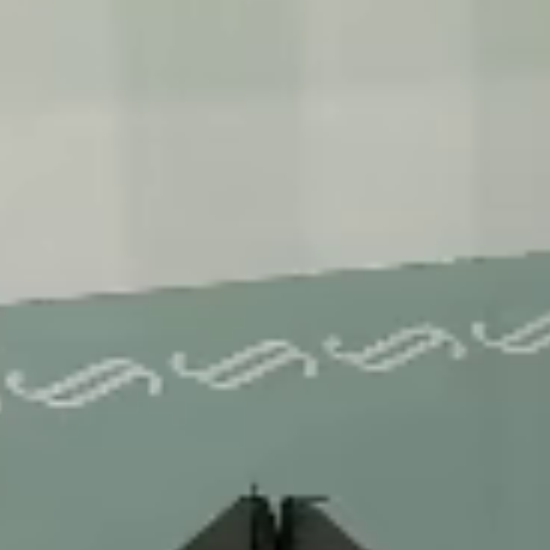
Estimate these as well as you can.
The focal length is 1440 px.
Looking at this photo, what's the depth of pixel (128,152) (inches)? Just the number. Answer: 11.9
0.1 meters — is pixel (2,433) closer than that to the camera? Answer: No.
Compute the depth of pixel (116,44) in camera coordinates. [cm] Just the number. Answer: 29.8
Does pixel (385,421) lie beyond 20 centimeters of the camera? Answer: Yes.
